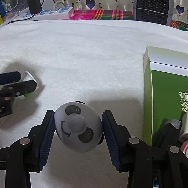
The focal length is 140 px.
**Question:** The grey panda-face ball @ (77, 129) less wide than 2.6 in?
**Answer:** yes

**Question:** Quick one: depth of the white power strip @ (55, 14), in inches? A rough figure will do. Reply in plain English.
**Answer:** The scene depth at the white power strip @ (55, 14) is 18 in.

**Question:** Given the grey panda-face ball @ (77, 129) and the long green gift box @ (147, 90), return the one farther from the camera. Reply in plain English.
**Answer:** Between the long green gift box @ (147, 90) and the grey panda-face ball @ (77, 129), the one that lies farther from the camera is the long green gift box.

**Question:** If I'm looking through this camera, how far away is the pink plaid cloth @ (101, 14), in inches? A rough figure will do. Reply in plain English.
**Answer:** The camera is separated from the pink plaid cloth @ (101, 14) by 19 in.

